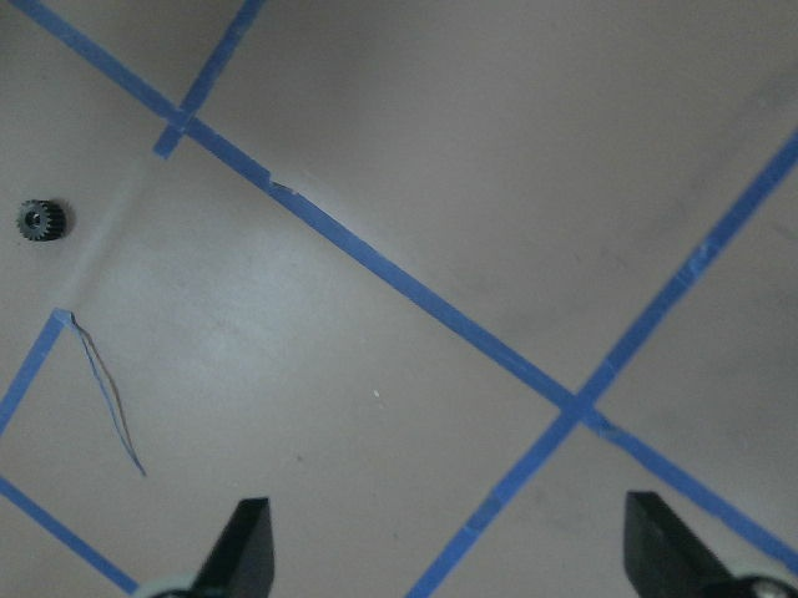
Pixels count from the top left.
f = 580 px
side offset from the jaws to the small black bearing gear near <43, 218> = left: 201 millimetres
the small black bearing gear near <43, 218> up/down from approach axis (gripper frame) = up: 87 millimetres
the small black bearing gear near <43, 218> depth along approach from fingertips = 151 millimetres
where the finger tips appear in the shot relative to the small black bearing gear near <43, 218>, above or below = below
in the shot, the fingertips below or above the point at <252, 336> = below
